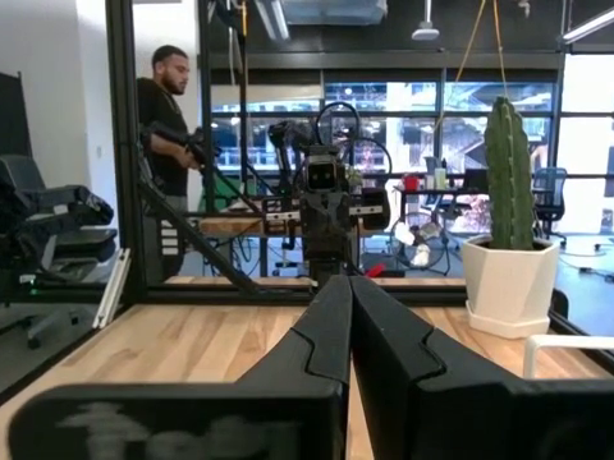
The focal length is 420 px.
Measured from the camera, the farther of point <500, 83> and point <56, 97> is point <500, 83>.
In camera coordinates, point <17, 231> has a depth of 0.76 m.
Between point <432, 142> and point <449, 311>, the more distant from the lens is point <432, 142>.
Seen from the camera, point <58, 124> lies at a depth of 3.47 m.
In camera coordinates, point <189, 303> has a depth of 0.80 m.
